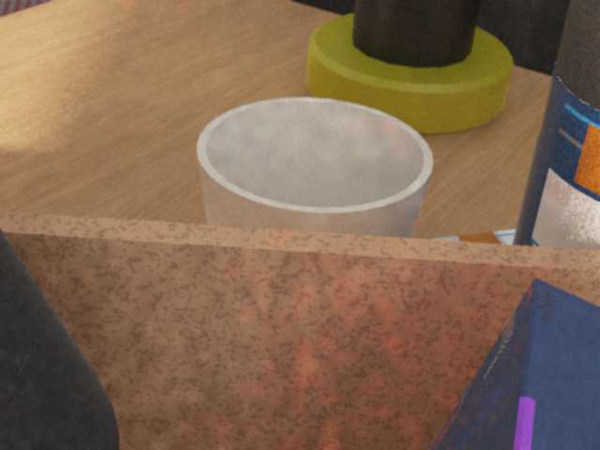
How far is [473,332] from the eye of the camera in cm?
23.1

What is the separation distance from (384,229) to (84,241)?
0.321ft

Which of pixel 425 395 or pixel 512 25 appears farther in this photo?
pixel 512 25

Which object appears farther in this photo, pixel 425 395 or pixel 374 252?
pixel 425 395

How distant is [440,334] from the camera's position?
0.760 ft

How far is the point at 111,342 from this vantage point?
0.237 metres

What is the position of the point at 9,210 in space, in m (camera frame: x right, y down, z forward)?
(-0.150, -0.007, 0.440)

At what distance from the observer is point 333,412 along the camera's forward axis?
24.9 centimetres

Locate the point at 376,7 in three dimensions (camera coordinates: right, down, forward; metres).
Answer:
(0.047, -0.135, 0.528)

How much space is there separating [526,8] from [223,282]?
0.533 metres

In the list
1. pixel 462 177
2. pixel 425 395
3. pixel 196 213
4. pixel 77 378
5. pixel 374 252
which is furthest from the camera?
pixel 462 177

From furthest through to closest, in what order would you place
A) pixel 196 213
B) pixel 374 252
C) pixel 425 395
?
pixel 196 213 → pixel 425 395 → pixel 374 252

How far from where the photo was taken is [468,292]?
22.3 centimetres

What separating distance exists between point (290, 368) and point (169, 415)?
0.135ft

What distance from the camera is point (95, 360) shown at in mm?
241

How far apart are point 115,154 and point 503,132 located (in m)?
0.244

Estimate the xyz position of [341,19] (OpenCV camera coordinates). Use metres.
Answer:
(0.029, -0.145, 0.602)

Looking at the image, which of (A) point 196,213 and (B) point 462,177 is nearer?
(A) point 196,213

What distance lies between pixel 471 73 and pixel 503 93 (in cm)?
3.3

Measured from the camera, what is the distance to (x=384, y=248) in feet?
0.725

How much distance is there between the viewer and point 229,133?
1.019ft

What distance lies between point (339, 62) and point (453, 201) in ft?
0.411

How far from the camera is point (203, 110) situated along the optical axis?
0.549 meters
